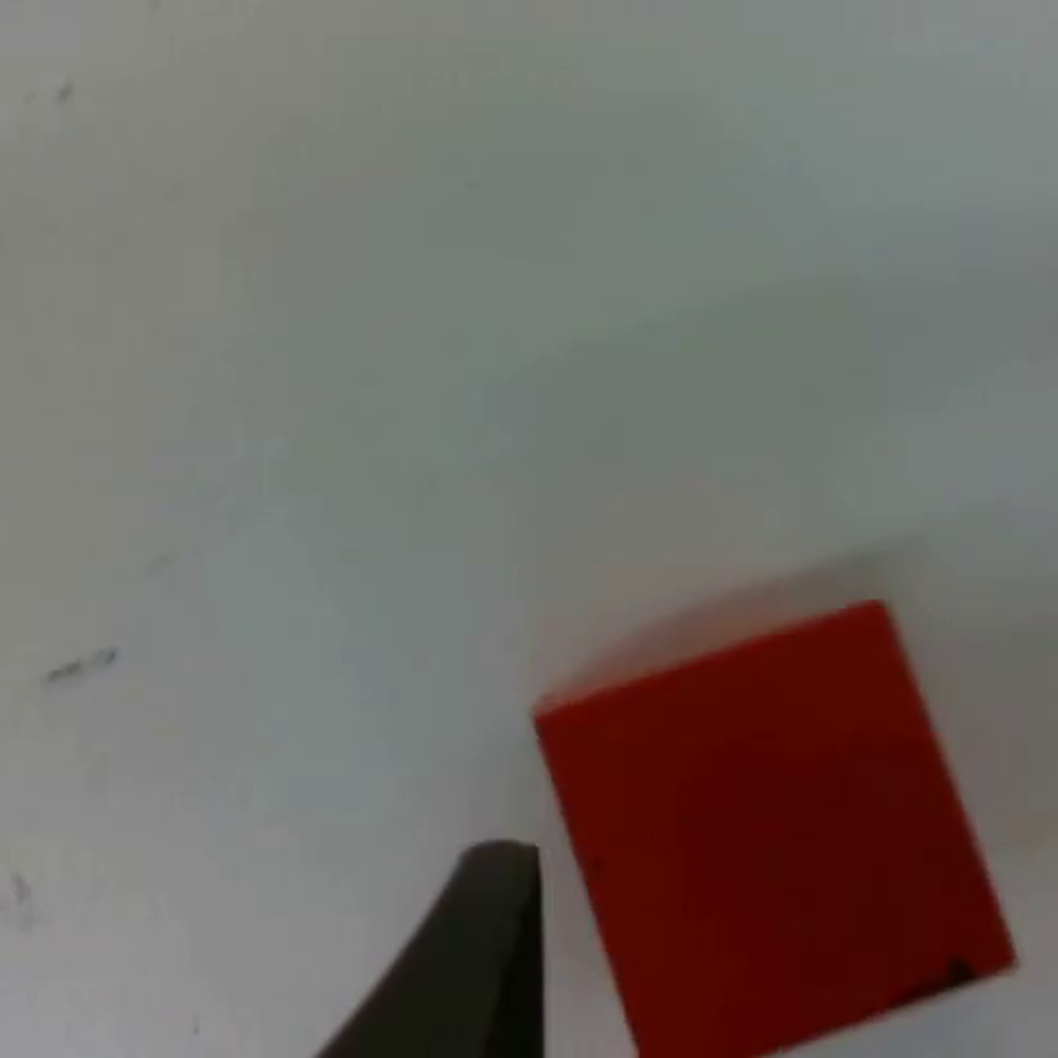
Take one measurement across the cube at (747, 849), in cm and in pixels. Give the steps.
Actual size ≈ 5.0 cm
Edge pixels: (592, 901), (954, 782)
Apparent size = √((954 - 592)² + (901 - 782)²) = 381 px
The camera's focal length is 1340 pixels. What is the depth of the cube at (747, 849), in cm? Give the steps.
Depth = focal length × actual size / apparent size = 1340 × 5.0 / 381 = 17.6 cm
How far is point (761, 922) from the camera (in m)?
0.171
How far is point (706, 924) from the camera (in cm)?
17.1
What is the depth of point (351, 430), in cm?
22.6
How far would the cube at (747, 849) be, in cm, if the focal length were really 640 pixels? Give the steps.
Depth = focal length × actual size / apparent size = 640 × 5.0 / 381 = 8.4 cm
